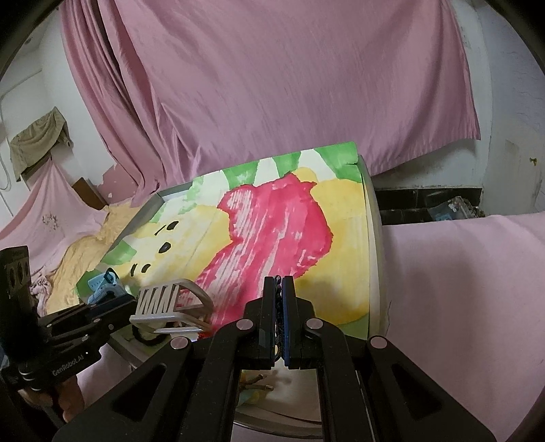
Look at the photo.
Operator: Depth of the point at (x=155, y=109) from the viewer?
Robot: 75.1 centimeters.
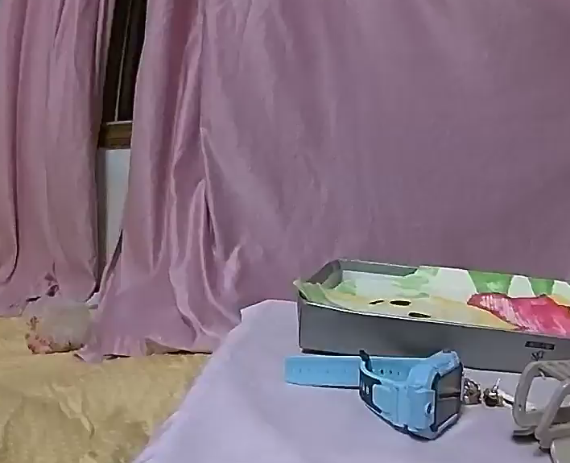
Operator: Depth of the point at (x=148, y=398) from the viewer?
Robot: 79.1 centimeters.
